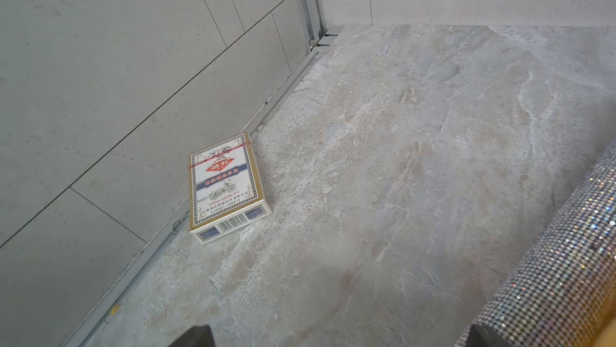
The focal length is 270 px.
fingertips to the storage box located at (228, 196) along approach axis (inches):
4.9
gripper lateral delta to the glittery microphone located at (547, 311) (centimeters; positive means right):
8.9
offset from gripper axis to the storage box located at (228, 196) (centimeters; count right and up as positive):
-9.0, -2.2
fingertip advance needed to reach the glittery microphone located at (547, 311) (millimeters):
19
